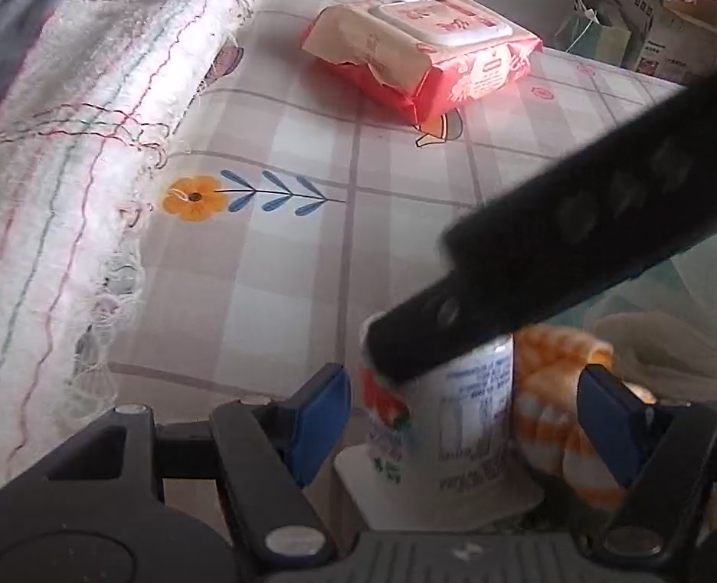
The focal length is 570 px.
Which is the closer of the two, the surface at 219,93 or the surface at 678,131?
The surface at 678,131.
Which is the closer of the two, the surface at 304,0 or the surface at 546,162?
The surface at 546,162.
Which is the closer of the two, the surface at 228,80 or the surface at 194,277?
The surface at 194,277.
